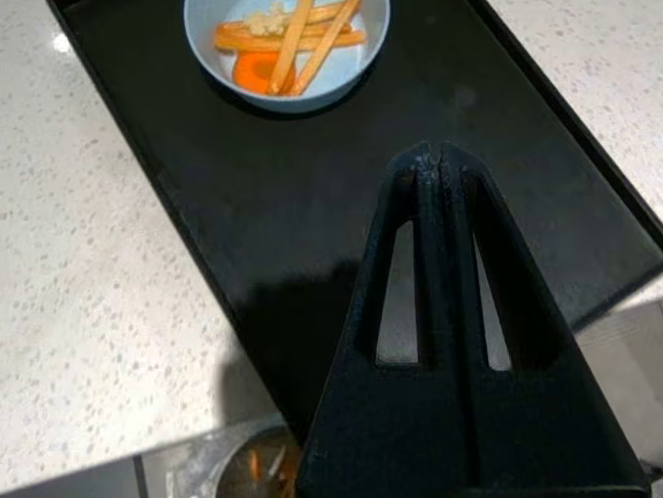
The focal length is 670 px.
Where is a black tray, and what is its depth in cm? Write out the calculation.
Pixel: (262, 178)
Edges: (182, 235), (519, 43)
Apparent size = sqrt((519 - 182)**2 + (235 - 43)**2) = 388 px
True size ~ 24.6 cm
Distance = focal length * true size / apparent size = 670 * 24.6 / 388 = 42.5 cm
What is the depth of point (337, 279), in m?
0.391
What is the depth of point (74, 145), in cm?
41.7
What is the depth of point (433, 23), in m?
0.446
